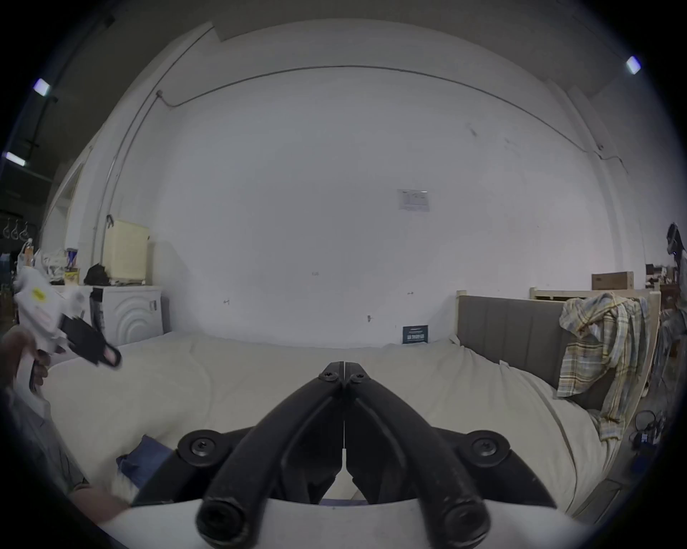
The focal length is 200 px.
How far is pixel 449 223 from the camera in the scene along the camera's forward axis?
130.0 centimetres

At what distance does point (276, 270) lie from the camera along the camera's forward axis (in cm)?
129.6

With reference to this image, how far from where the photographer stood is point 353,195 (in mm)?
1318

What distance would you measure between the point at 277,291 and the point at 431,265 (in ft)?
3.399

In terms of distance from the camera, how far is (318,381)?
8.7 cm

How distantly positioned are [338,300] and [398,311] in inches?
15.38

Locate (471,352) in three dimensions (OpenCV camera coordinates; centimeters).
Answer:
(68.3, 41.4, 89.4)

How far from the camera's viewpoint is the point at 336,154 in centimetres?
134.0

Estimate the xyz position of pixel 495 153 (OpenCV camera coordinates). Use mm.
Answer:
(1441, -1153, 1337)

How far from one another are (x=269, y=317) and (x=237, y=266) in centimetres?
42.5

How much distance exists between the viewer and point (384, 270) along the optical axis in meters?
1.288

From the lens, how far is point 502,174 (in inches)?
52.10

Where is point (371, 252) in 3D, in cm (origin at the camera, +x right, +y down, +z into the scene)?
(18.1, -14.2, 129.5)

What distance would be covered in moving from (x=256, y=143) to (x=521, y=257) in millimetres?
2417

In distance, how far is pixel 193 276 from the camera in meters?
1.306

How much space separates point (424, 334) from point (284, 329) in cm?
93.2

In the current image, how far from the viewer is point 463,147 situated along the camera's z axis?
1.340 meters

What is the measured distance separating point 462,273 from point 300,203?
122.6 cm
